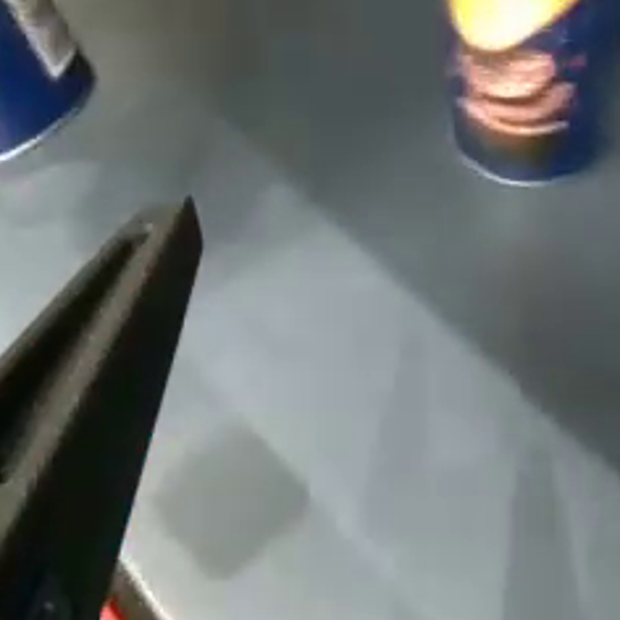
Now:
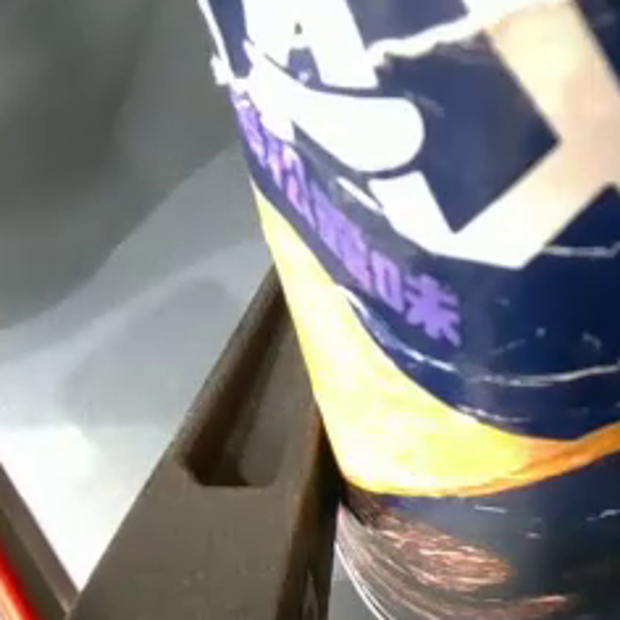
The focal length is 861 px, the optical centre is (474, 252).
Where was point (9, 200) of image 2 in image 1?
[8, 255]
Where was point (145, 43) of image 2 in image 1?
[93, 155]
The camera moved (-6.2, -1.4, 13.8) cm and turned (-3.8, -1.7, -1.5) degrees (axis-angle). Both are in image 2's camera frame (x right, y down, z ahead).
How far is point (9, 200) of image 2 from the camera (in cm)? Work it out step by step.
In image 1: (8, 255)
Lens distortion: small
Without the rotation = (8, 255) rotated by (3.8, 1.7, 1.5) degrees = (40, 186)
Shift in x = 40 - 9 = 31 px
Pixels from centre = 40 - 474 = -434 px
Depth = (focal length * move right - pixels from centre * move ahead) / shift = (861 * (-6.2) - (-434) * 13.8) / 31 = (-5338.2 - (-5989.2)) / 31 = 651 / 31 = 21.0 cm
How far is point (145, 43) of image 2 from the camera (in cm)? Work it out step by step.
In image 1: (93, 155)
Lens distortion: small
Without the rotation = (93, 155) rotated by (3.8, 1.7, 1.5) degrees = (123, 89)
Shift in y = 89 - 43 = 46 px
Pixels from centre = 89 - 252 = -163 px
Depth = (focal length * move down - pixels from centre * move ahead) / shift = (861 * (-1.4) - (-163) * 13.8) / 46 = (-1205.4 - (-2249.4)) / 46 = 1044 / 46 = 22.7 cm
